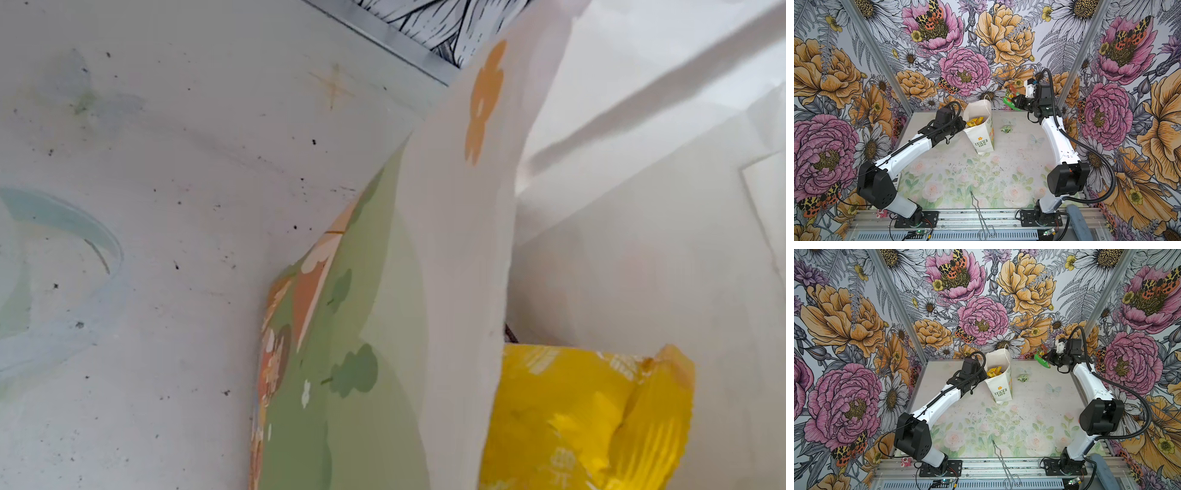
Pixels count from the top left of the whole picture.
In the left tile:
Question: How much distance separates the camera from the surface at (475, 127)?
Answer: Approx. 11.4 cm

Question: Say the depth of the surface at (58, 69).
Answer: Approx. 31.8 cm

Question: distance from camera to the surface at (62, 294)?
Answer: Approx. 28.5 cm

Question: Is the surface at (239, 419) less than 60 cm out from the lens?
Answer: Yes

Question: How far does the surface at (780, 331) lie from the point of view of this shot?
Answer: Approx. 18.9 cm

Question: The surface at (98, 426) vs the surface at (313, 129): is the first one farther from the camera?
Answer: No

